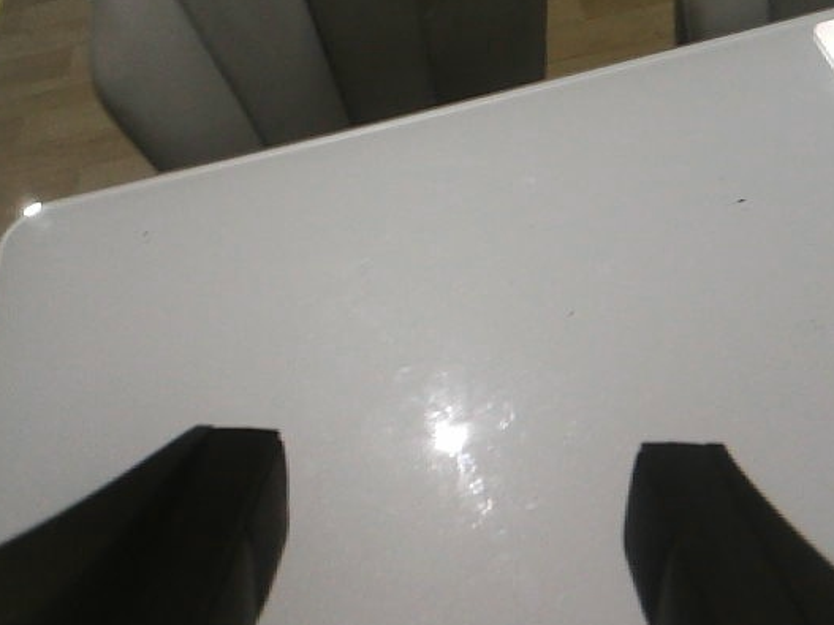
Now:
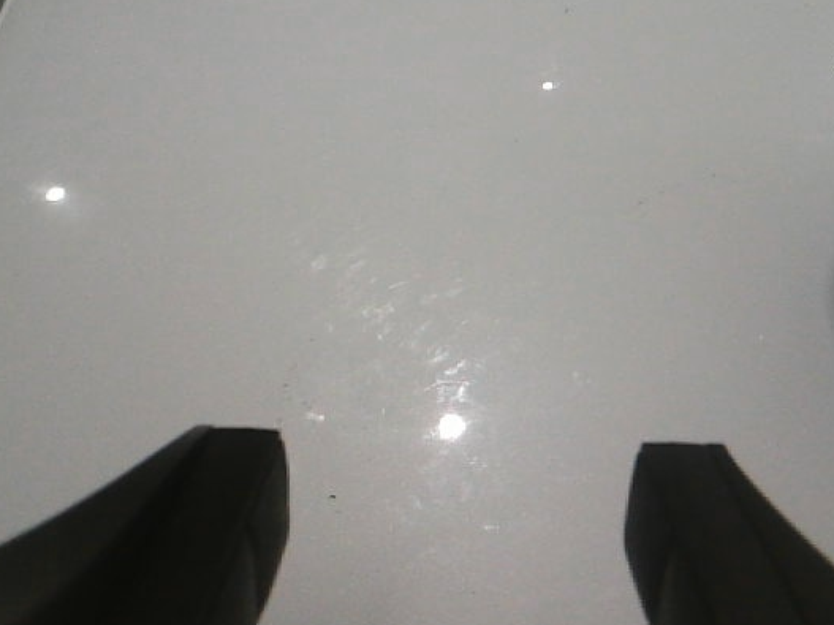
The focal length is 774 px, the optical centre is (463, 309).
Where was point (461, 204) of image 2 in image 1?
[487, 594]
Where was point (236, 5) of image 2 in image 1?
[236, 286]
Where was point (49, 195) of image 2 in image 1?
hidden
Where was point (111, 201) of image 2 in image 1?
hidden
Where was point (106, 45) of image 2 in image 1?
[107, 339]
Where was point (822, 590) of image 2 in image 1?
on the gripper
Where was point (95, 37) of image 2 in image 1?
[95, 326]
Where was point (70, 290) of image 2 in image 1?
out of view
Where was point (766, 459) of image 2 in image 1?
out of view
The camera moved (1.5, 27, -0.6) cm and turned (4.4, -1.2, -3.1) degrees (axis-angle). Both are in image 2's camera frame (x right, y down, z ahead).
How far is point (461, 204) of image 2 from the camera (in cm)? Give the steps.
Match in image 1: (487, 594)
Lens distortion: small
With the camera's turn undone = (487, 594) rotated by (-4.4, 1.2, 3.1) degrees = (487, 665)
Disparity in y = 665 − 204 = 461 px
Pixels from centre = 665 − 309 = 356 px
Depth = (focal length × move down − pixels from centre × move ahead) / disparity = (774 × 27 − 356 × (-0.6)) / 461 = (20898 − (-213.6)) / 461 = 21111.6 / 461 = 45.8 cm
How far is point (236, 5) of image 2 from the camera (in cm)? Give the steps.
Match in image 1: (236, 286)
Lens distortion: small
With the camera's turn undone = (236, 286) rotated by (-4.4, 1.2, 3.1) degrees = (253, 334)
Disparity in y = 334 − 5 = 329 px
Pixels from centre = 334 − 309 = 25 px
Depth = (focal length × move down − pixels from centre × move ahead) / disparity = (774 × 27 − 25 × (-0.6)) / 329 = (20898 − (-15)) / 329 = 20913 / 329 = 63.6 cm
